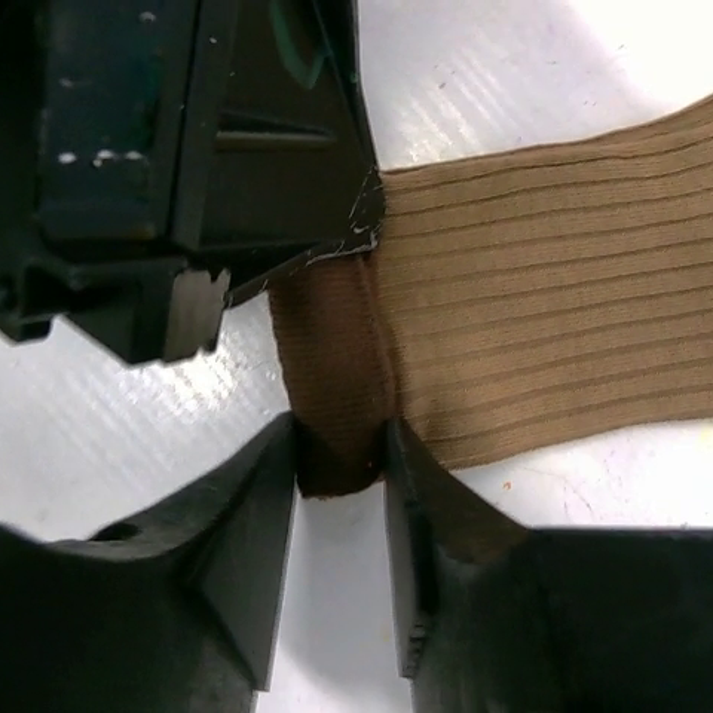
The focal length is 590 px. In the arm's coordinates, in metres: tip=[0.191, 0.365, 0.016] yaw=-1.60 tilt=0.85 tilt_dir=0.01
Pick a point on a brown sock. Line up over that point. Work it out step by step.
Brown sock: at (623, 278)
Where the gripper would land: (338, 425)
Error right in the picture ~ 0.073 m
Error up in the picture ~ 0.038 m
Picture right, in the arm's axes = (cos(yaw), sin(yaw)) = (cos(-1.60), sin(-1.60)) = (-0.029, -1.000)
Picture up, in the arm's axes = (-sin(yaw), cos(yaw)) = (1.000, -0.029)
Move = error right * picture right + error up * picture up = 0.073 * (-0.029, -1.000) + 0.038 * (1.000, -0.029) = (0.036, -0.074) m
New position = tip + move = (0.191, 0.365) + (0.036, -0.074) = (0.227, 0.291) m
Length of the move = sqrt(0.036**2 + (-0.074)**2) = 0.082 m
Lined up before the move (within 0.02 m)? 0.082 >= 0.02, so no
